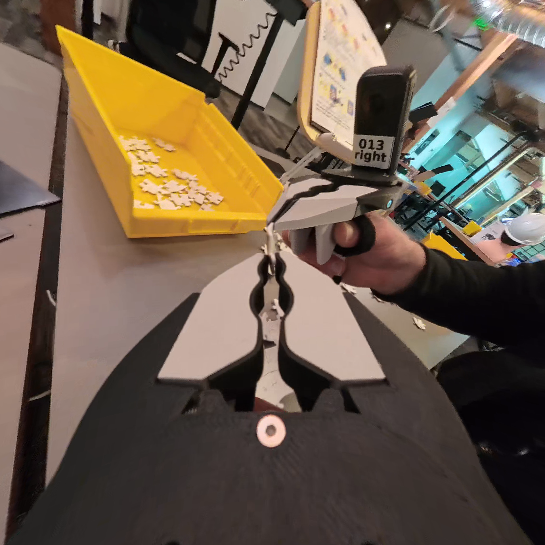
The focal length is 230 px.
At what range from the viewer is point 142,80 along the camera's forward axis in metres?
0.37

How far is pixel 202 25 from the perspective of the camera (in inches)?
62.15

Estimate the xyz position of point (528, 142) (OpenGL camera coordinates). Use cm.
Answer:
(527.2, 267.0, -471.1)

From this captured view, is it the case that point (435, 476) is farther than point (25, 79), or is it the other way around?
point (25, 79)

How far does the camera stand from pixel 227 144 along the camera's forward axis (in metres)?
0.41

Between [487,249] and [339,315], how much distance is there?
89.96 inches

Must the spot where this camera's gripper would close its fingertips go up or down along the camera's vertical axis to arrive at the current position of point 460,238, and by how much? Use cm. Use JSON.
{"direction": "up", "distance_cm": 25.3}

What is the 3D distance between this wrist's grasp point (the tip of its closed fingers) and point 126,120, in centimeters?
43.8

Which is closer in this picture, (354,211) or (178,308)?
(178,308)

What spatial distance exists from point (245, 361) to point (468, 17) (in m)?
6.52

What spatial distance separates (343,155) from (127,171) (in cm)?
44.3

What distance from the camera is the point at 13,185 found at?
0.25 meters

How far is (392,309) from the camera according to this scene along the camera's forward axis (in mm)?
516

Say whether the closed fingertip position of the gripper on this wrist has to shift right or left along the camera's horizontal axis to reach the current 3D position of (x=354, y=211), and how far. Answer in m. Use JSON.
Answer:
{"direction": "right", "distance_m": 0.059}

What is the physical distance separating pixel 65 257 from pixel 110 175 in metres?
0.10

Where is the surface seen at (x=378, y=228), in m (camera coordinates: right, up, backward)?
(0.096, 0.040, -0.206)

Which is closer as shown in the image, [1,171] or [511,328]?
[1,171]

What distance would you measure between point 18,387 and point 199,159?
429 mm

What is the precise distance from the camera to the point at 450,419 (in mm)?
54

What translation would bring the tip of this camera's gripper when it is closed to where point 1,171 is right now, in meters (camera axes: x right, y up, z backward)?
(-0.297, 0.100, -0.107)

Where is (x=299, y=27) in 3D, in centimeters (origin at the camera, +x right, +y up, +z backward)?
(40.2, 367.3, -342.7)

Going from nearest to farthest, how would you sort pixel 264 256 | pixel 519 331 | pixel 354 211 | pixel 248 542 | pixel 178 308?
1. pixel 248 542
2. pixel 178 308
3. pixel 264 256
4. pixel 354 211
5. pixel 519 331

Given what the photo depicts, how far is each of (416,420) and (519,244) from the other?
2.25 metres

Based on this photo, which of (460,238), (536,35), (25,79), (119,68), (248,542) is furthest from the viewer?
(536,35)

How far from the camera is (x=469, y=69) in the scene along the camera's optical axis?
3461mm

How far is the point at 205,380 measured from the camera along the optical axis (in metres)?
0.06
